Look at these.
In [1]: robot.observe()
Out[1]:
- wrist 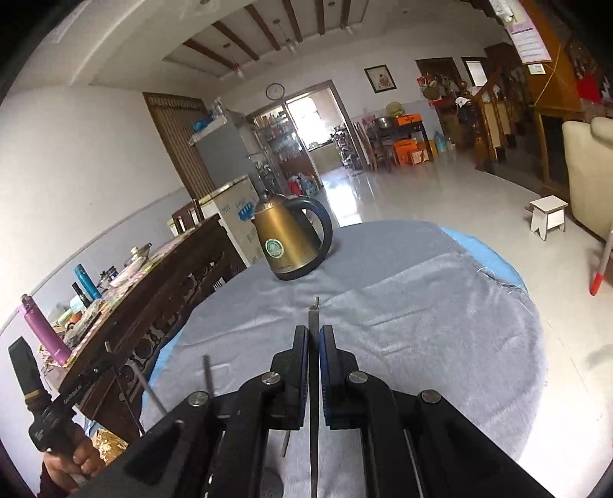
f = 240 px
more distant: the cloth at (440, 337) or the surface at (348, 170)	The surface at (348, 170).
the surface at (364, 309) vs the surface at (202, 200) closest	The surface at (364, 309).
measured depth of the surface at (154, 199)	1.80 metres.
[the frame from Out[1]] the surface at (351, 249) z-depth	0.63 metres.
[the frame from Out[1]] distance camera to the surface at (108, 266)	1.22 metres.
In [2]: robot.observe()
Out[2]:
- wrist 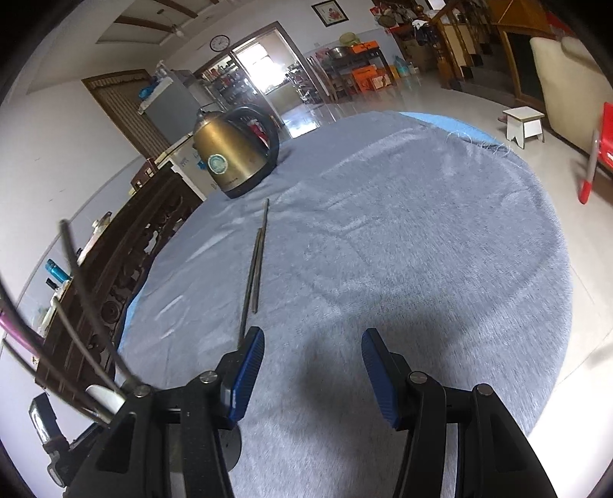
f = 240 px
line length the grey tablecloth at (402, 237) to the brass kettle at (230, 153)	0.43 metres.
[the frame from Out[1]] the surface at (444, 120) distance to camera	3.39 metres.
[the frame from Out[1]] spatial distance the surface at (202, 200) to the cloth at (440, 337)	1.82 metres.
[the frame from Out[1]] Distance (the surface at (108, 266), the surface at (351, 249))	1.65 metres.
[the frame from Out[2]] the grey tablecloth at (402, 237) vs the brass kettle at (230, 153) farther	The brass kettle.
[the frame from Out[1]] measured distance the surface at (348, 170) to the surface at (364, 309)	4.79 metres.
